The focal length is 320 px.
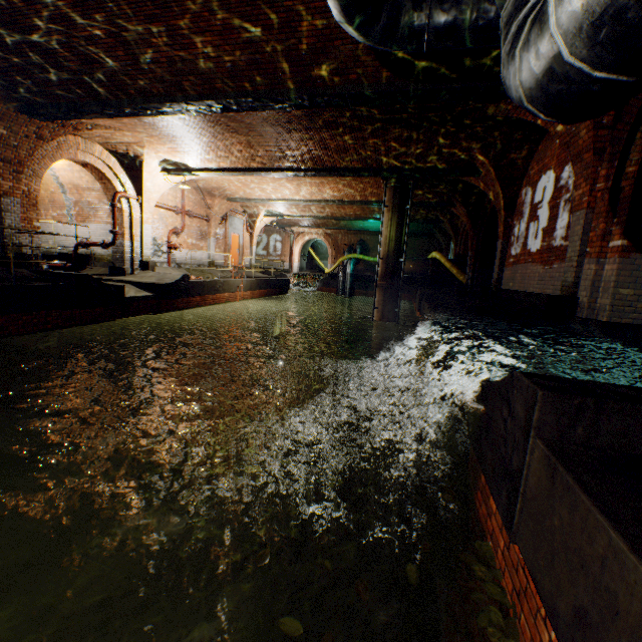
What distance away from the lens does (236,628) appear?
5.47 m

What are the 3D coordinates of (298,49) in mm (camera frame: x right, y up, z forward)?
(-394, 4732, 5598)

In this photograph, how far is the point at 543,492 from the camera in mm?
1701

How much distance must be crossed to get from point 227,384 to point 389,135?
483 inches

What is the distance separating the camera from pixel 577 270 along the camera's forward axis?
18.9 ft

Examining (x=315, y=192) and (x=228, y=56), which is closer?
(x=228, y=56)

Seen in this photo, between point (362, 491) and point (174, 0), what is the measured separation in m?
10.8

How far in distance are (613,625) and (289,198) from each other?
57.8 ft

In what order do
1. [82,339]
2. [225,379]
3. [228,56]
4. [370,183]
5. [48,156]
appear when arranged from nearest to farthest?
[228,56] → [82,339] → [48,156] → [370,183] → [225,379]

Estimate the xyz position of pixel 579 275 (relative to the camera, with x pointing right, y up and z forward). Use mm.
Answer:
(4649, 821, 5777)

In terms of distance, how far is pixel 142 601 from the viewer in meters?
5.90

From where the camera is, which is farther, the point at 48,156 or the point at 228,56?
the point at 48,156

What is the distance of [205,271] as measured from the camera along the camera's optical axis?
1738 cm

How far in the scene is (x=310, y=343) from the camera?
26031 millimetres

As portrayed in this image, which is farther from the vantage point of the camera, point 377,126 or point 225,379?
point 225,379

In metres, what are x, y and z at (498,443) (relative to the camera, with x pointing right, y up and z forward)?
(1.31, -0.91, 2.38)

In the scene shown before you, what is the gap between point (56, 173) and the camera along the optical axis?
13484mm

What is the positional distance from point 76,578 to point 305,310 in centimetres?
2576

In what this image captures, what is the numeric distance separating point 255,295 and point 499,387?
61.2ft

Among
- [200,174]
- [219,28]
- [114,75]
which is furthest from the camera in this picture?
[200,174]

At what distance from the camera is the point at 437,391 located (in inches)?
235

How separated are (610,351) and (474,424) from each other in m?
3.55

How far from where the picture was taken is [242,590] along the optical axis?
20.2ft
